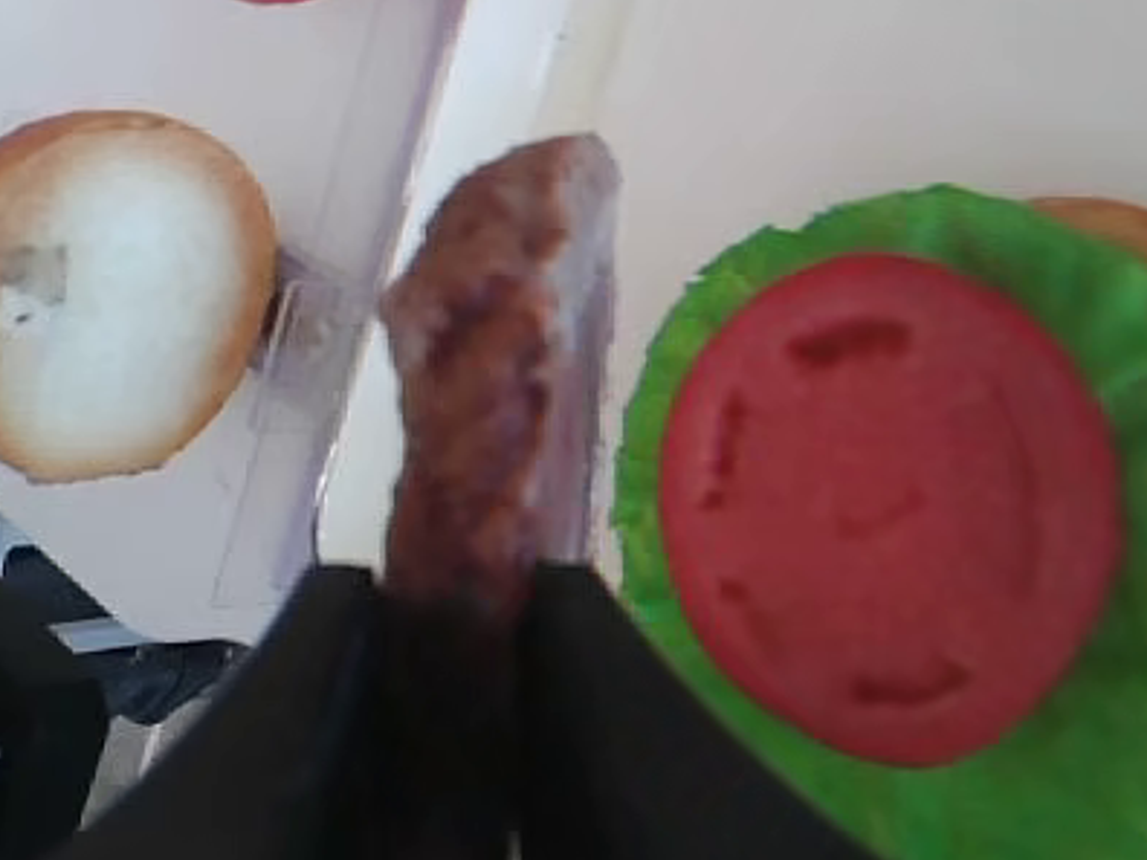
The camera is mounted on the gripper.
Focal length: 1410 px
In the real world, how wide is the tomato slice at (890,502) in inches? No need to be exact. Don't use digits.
three inches

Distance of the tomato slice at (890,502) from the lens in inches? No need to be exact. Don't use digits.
nine inches

